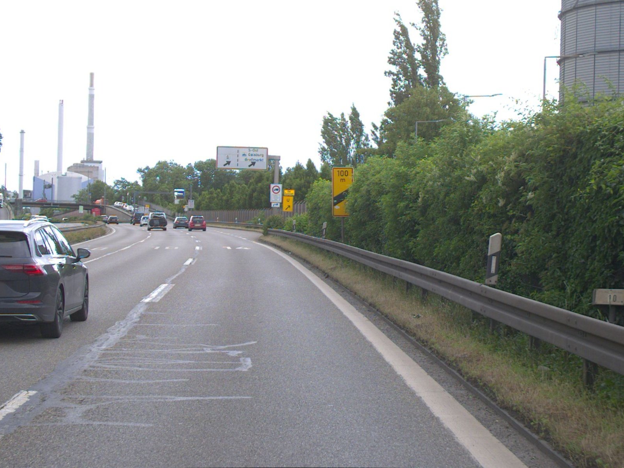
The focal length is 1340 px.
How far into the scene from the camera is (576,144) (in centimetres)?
1388

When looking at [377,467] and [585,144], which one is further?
[585,144]

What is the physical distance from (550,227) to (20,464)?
843cm

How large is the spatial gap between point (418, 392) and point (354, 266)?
879 inches

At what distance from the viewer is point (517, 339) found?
537 inches

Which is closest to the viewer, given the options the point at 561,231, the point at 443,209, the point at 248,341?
the point at 561,231

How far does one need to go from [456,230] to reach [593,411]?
12.0m

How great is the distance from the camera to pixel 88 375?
12726mm

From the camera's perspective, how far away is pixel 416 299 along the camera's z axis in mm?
21326

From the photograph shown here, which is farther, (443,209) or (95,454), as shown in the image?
(443,209)

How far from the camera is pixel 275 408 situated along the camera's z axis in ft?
35.1

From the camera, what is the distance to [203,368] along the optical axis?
13344 millimetres

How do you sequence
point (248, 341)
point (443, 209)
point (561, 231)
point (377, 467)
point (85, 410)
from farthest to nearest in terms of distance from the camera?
point (443, 209)
point (248, 341)
point (561, 231)
point (85, 410)
point (377, 467)

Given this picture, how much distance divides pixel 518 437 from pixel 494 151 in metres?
10.0

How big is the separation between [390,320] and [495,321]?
4.99 metres

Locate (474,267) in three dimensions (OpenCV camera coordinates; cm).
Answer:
(234, 48, 1936)

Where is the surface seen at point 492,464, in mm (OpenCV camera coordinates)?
(1128, 1429, 8374)

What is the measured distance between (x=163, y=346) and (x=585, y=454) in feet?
28.2

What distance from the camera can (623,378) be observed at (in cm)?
909

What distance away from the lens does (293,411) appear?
1067cm

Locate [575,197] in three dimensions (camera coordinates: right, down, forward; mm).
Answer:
(2698, -369, 13737)

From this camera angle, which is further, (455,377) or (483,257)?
(483,257)

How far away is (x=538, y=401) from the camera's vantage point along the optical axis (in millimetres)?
9936
